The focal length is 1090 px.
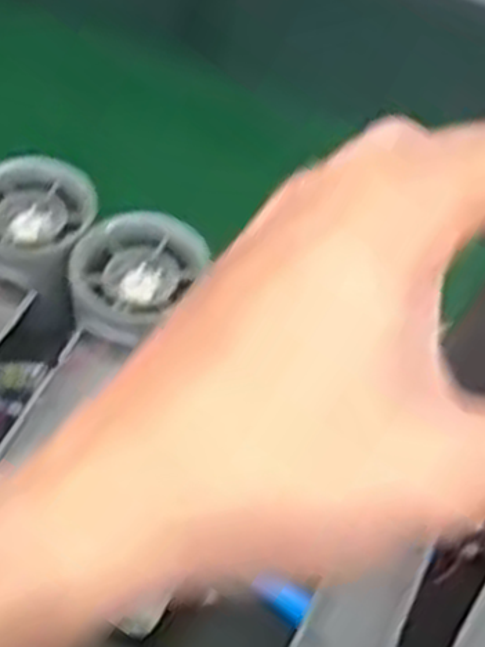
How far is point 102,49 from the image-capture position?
0.830 m

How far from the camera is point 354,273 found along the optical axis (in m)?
0.208

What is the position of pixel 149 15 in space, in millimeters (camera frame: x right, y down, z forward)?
(-69, -229, 849)

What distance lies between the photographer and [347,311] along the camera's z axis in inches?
8.09

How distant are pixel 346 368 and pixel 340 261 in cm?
2.0

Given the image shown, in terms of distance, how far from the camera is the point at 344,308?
20.5 cm

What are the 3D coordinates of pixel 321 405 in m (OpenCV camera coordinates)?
(0.015, 0.015, 0.202)

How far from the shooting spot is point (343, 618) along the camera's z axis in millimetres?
386

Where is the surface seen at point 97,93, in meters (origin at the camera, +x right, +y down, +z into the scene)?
(-0.108, -0.170, 0.837)

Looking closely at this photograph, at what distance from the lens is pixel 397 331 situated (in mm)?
208

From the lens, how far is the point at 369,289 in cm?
20.7

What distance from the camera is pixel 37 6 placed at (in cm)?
77.7

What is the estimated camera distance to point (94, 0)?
2.662 feet
